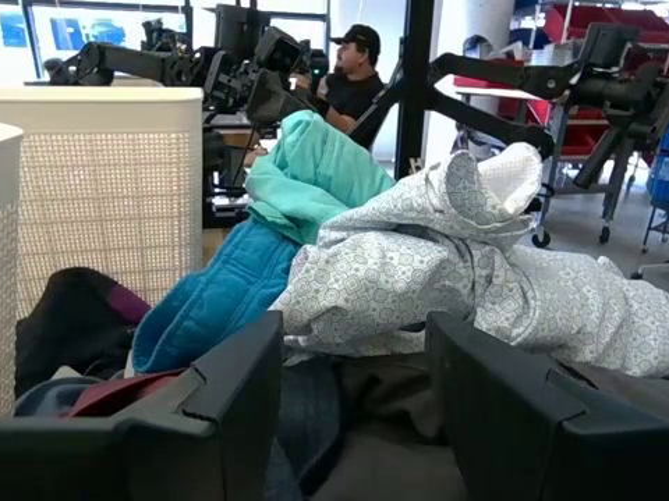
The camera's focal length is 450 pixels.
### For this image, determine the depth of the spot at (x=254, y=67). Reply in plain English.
Approximately 21.9 inches.

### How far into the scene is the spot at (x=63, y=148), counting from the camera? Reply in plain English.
12.4 inches.

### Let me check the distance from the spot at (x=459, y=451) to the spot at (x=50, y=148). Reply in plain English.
It's about 13.3 inches.

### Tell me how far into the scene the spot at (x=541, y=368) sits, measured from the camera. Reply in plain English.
Depth: 3.0 inches.

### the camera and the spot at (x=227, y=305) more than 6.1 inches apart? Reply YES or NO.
YES

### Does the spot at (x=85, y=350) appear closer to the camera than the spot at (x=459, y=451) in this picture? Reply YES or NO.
NO

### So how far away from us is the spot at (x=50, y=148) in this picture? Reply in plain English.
Its depth is about 12.3 inches.

